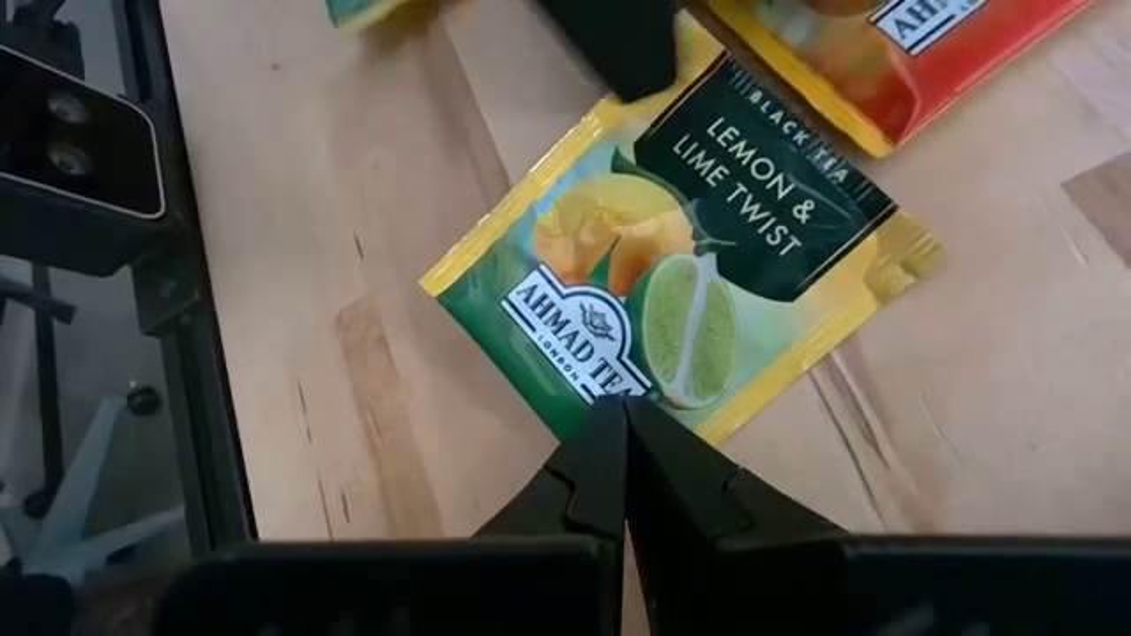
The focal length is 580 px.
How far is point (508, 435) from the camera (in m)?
0.122
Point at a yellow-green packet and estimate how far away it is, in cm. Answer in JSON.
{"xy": [693, 248], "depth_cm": 11.2}
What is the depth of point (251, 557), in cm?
3.4
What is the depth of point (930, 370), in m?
0.097
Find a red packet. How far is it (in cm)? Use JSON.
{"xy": [877, 59], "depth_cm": 10.6}
